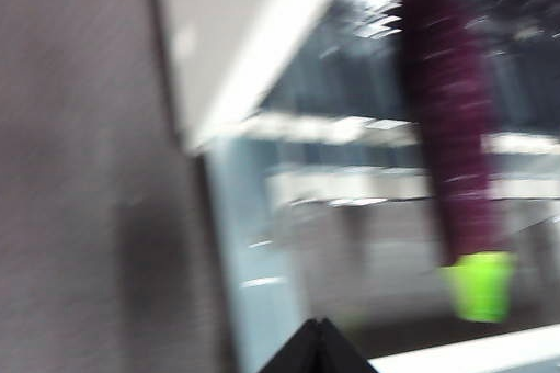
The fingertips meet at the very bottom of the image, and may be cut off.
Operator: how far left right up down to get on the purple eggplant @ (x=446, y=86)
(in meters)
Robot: right by 0.06 meters / up by 0.05 meters
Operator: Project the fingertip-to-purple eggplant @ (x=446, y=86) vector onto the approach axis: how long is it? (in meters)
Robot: 0.15 meters
